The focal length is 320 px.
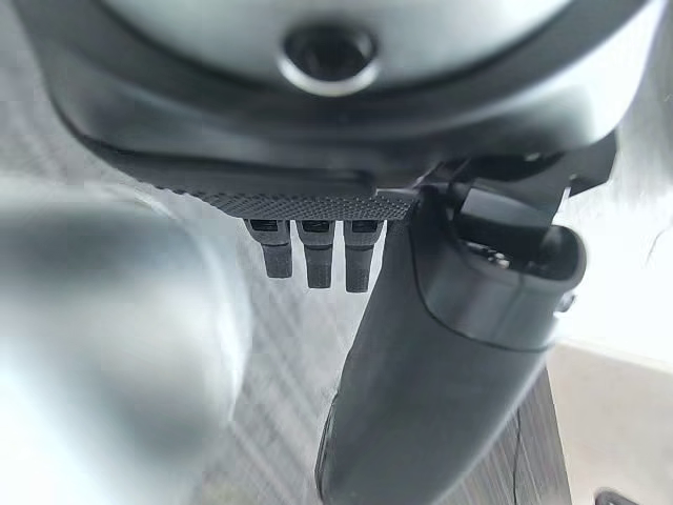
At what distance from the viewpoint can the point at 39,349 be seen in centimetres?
12.0

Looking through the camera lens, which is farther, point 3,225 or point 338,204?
point 3,225

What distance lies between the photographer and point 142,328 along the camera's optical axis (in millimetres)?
154

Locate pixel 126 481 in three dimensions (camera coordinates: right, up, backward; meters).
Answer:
(-0.101, -0.097, -0.142)

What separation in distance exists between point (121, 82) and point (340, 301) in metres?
0.709

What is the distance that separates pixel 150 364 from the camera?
0.509ft

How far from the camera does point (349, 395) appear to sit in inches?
3.51

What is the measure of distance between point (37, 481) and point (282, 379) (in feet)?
2.000

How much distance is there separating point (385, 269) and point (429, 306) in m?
0.016

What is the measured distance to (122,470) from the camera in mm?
141

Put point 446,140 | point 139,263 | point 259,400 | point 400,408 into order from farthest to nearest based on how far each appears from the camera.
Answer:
point 259,400 → point 139,263 → point 400,408 → point 446,140

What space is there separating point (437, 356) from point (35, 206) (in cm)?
17.3

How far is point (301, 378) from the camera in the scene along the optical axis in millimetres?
725

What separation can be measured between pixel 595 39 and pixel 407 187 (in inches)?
1.45

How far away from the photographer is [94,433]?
0.132 meters

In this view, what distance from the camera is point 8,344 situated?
4.47 inches

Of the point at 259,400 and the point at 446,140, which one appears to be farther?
the point at 259,400

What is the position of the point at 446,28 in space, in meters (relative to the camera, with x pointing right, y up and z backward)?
(0.014, 0.035, -0.047)

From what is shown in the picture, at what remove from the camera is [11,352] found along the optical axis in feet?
0.373

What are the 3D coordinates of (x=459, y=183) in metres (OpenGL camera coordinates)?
(0.021, 0.016, -0.062)

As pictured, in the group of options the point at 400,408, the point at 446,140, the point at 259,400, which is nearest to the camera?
the point at 446,140

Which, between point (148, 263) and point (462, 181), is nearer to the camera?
point (462, 181)

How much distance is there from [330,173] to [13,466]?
0.156m
